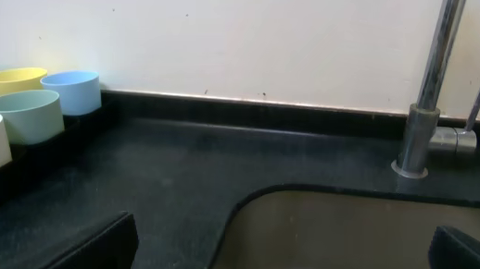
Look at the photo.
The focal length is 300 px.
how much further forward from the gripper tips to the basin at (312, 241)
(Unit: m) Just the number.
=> 0.171
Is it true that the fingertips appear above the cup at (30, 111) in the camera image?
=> no
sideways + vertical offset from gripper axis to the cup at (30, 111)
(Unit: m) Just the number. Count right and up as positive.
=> -0.304, -0.074
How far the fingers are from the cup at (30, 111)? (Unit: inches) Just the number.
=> 15.7
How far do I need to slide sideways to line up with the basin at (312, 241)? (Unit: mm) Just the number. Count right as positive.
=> +30
